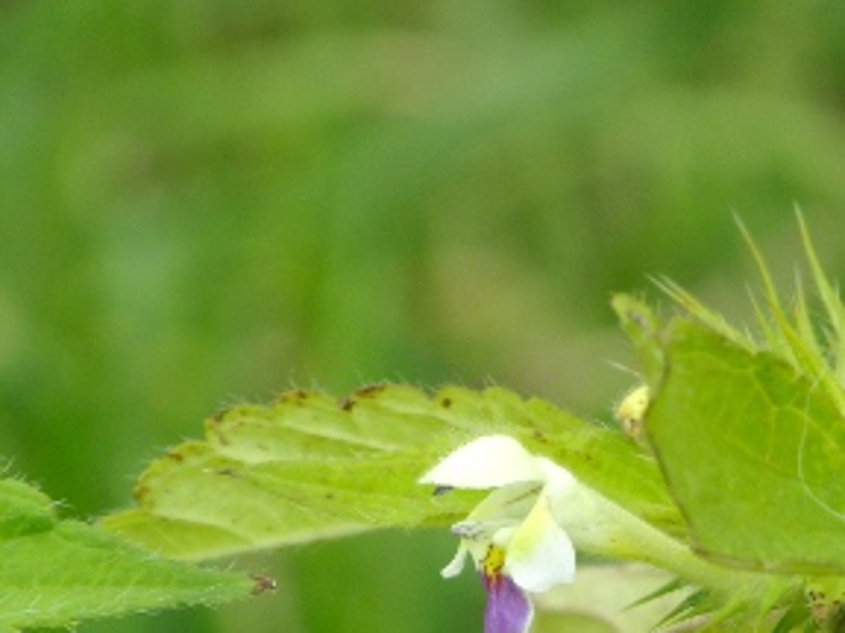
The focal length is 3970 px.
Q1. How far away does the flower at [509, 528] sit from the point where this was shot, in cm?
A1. 44.9 centimetres from the camera.

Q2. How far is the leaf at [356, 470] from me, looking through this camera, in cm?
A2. 44.8 centimetres or so.

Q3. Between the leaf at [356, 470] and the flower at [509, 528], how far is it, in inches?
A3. roughly 0.7 inches

